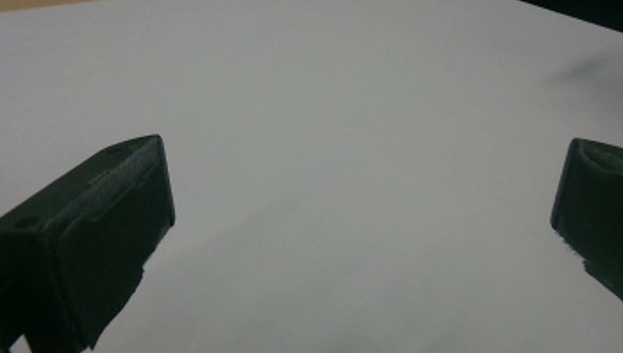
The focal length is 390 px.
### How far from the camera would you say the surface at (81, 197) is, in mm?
65 millimeters, roughly.

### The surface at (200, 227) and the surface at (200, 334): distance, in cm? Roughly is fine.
Somewhere around 5 centimeters.

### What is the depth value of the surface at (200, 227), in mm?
Somewhere near 181 millimeters.

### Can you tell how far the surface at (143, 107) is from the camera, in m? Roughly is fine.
Looks like 0.25 meters.

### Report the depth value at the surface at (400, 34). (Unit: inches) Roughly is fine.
Looks like 16 inches.

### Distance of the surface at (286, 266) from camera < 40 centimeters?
Yes

